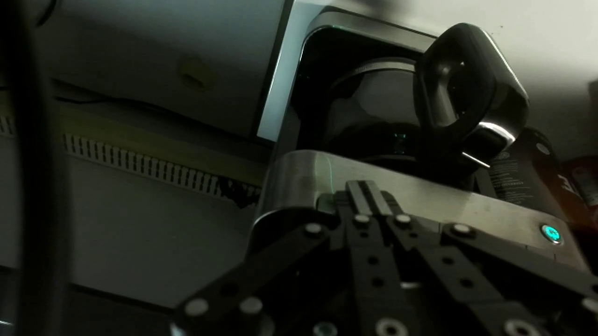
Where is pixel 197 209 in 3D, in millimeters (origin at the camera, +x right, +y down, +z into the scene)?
(-176, 69, 588)

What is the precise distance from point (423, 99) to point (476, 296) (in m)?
0.22

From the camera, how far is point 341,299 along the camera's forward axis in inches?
3.70

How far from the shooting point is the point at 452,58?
0.28 m

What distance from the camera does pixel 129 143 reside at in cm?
56.7

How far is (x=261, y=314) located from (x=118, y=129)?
578 mm

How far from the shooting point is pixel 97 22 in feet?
1.87

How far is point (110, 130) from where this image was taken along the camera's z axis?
22.44 inches

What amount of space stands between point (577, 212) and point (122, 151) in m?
0.62

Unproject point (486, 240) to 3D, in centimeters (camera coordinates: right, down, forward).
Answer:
(6.3, 2.4, 11.6)

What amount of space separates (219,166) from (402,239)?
497mm

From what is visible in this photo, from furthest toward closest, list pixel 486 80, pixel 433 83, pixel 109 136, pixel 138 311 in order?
pixel 109 136, pixel 138 311, pixel 433 83, pixel 486 80

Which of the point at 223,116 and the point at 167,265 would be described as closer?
the point at 167,265

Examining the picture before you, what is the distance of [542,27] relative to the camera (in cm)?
35.6

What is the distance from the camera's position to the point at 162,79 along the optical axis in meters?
0.63

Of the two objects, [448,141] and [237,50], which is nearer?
[448,141]

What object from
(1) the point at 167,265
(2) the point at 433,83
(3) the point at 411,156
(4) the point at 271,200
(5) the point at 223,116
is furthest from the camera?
(5) the point at 223,116

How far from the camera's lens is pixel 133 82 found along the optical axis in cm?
64.1

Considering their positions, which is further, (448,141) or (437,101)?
(437,101)

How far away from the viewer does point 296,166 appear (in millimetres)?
187

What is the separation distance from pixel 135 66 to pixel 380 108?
50.7 cm

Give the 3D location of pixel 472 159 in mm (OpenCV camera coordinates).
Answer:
(117, -7, 234)

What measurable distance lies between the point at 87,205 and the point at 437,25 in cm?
55.7
